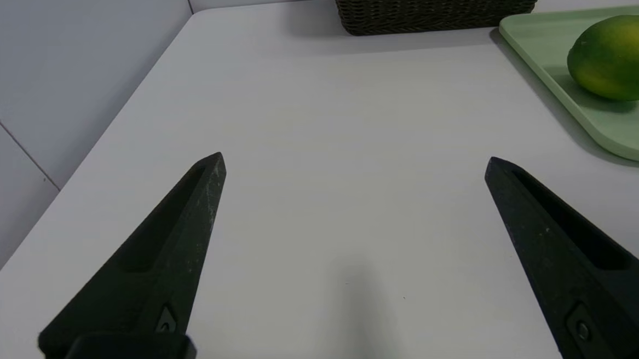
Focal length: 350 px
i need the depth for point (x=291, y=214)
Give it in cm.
24.4 cm

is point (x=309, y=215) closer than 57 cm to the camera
Yes

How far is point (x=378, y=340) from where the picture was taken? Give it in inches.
7.0 in

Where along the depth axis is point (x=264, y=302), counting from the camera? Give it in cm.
19.9 cm

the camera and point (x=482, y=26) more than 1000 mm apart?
No

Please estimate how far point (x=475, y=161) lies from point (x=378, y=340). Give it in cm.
15.4 cm

